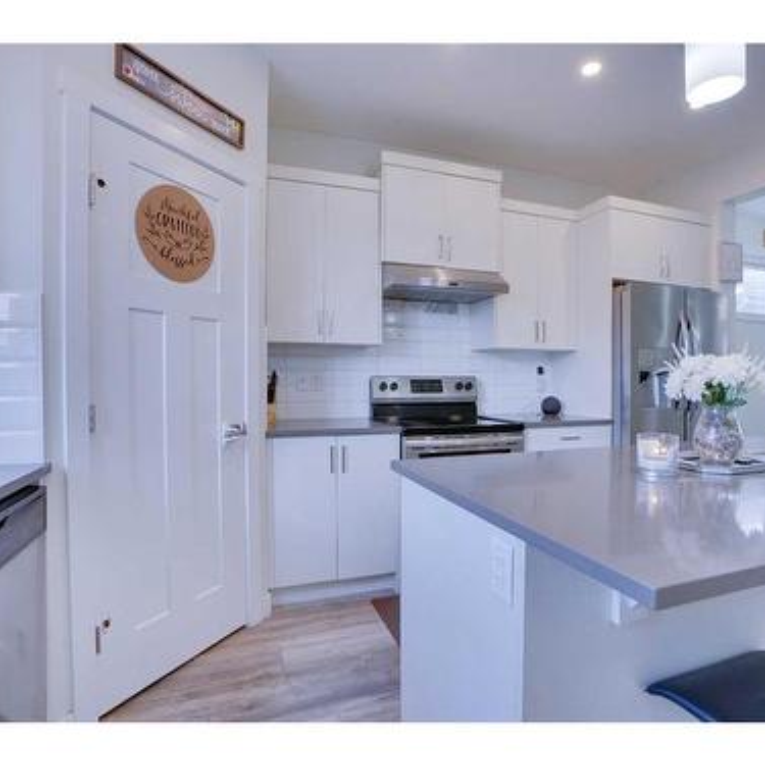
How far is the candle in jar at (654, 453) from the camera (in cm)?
126.4
